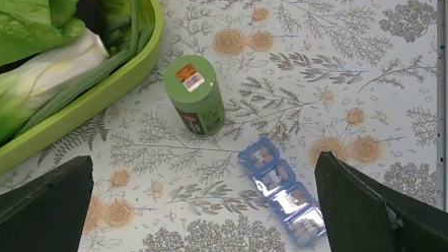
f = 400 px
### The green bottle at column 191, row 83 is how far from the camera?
Around 14.4 in.

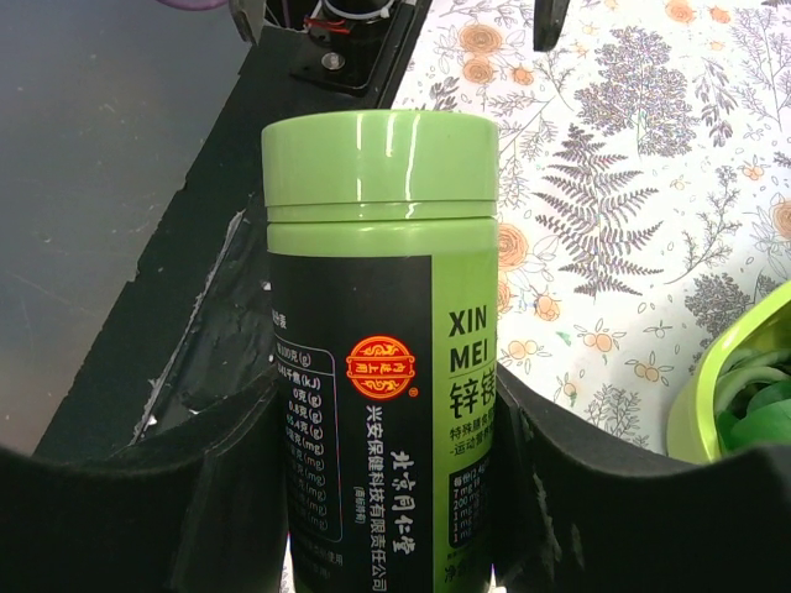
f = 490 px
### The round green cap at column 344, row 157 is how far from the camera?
Around 3.2 in.

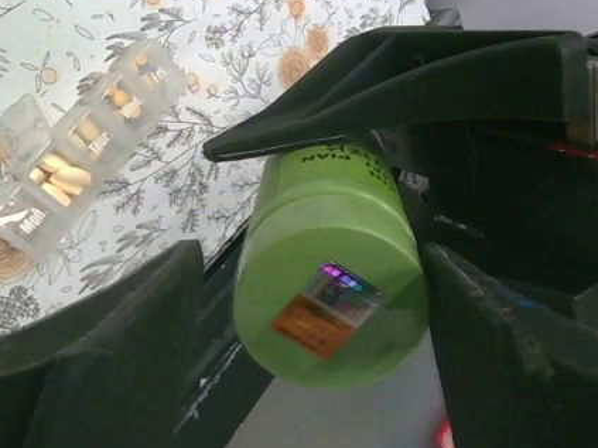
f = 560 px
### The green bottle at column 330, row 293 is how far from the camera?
Around 5.3 in.

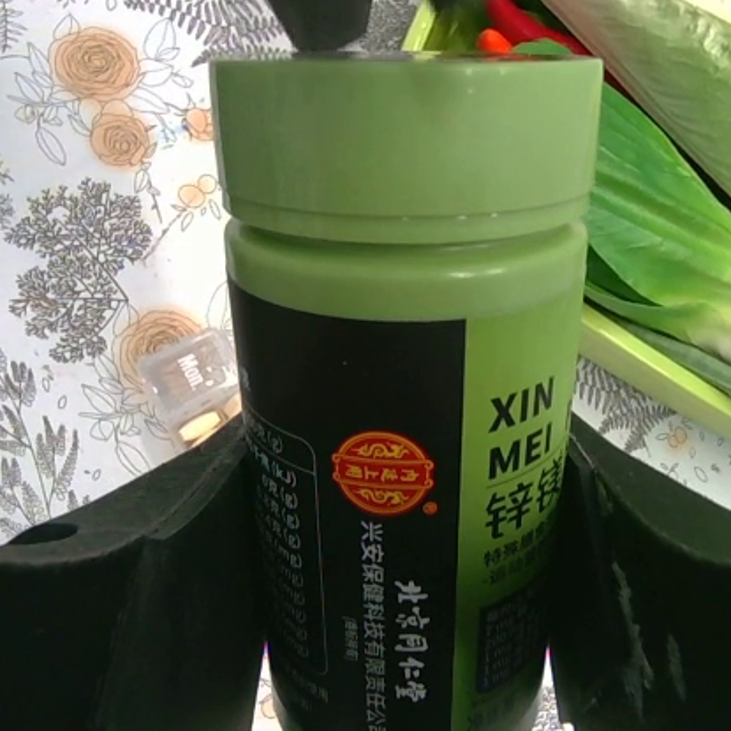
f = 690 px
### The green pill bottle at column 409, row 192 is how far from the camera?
Around 2.8 in.

